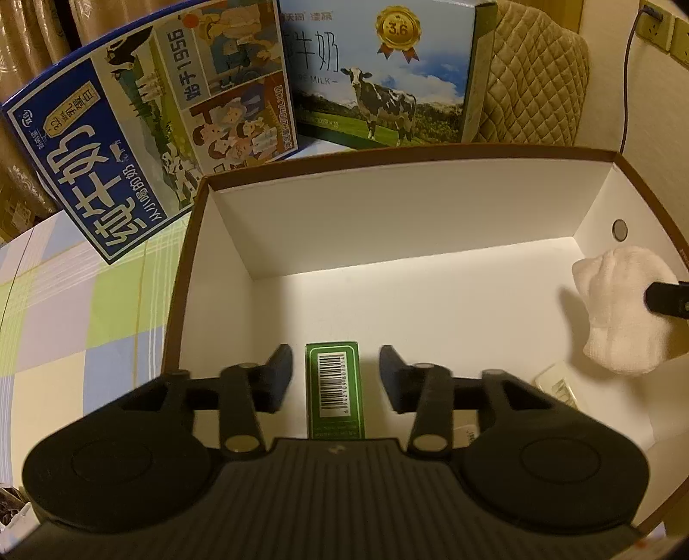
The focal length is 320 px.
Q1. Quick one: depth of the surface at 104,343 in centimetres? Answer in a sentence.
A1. Seen from the camera, the surface at 104,343 lies at a depth of 25.0 cm.

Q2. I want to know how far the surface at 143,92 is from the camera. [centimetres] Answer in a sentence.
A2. The surface at 143,92 sits 21.8 cm from the camera.

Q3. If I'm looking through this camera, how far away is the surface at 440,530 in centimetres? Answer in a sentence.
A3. In this image, the depth of the surface at 440,530 is roughly 3.7 cm.

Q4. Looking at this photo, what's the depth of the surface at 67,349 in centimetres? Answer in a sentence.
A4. The scene depth at the surface at 67,349 is 24.6 cm.

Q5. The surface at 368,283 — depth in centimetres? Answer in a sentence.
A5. The camera sees the surface at 368,283 at a depth of 27.0 cm.

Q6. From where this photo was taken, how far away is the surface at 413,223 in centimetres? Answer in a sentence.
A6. In camera coordinates, the surface at 413,223 has a depth of 24.4 cm.

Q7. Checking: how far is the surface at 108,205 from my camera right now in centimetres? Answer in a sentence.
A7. In camera coordinates, the surface at 108,205 has a depth of 26.5 cm.

